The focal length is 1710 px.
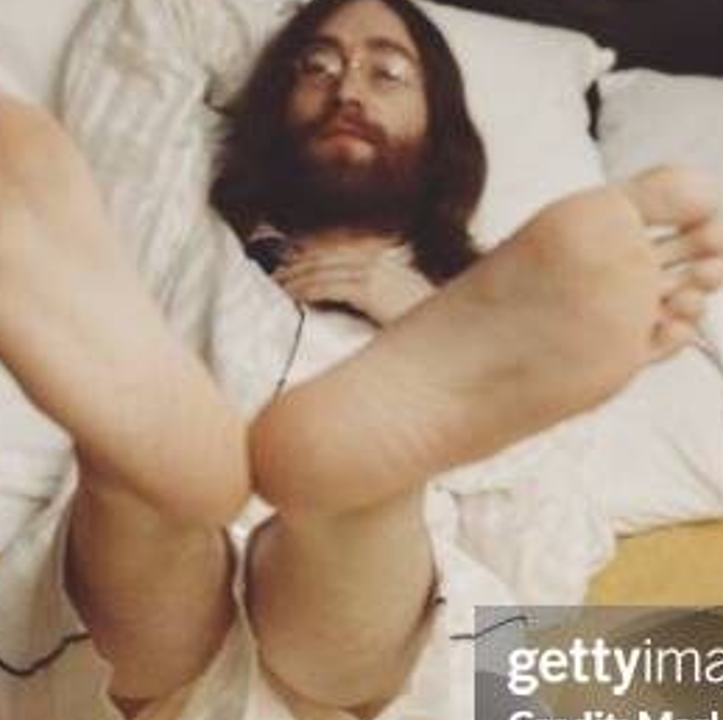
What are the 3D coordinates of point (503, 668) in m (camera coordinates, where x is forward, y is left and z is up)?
(1.18, -0.10, -0.21)

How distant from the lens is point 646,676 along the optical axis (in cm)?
141

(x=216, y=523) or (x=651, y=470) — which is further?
(x=651, y=470)

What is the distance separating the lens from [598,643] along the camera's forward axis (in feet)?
4.79

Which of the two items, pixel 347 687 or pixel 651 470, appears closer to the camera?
pixel 347 687

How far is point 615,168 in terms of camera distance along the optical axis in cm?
207

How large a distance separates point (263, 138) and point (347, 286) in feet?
0.90

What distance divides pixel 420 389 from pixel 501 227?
0.96 meters

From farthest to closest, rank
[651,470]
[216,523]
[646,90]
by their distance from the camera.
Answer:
[646,90], [651,470], [216,523]

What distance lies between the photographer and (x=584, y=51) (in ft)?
7.17

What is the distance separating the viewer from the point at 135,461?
883mm

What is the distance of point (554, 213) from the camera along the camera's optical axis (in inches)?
36.9

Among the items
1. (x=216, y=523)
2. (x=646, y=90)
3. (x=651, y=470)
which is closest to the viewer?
(x=216, y=523)

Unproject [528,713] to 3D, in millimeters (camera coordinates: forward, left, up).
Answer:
(1251, -123, -259)

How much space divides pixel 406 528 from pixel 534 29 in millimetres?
1319

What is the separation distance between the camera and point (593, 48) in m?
2.21

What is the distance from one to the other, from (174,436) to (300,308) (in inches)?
25.5

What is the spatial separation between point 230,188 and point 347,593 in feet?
2.76

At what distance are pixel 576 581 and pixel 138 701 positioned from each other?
55 cm

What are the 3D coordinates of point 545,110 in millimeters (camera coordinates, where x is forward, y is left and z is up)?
(2038, -218, 295)

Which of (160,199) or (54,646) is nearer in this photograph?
(54,646)

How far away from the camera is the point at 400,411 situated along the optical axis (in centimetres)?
92

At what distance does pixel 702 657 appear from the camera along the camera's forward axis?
4.69ft
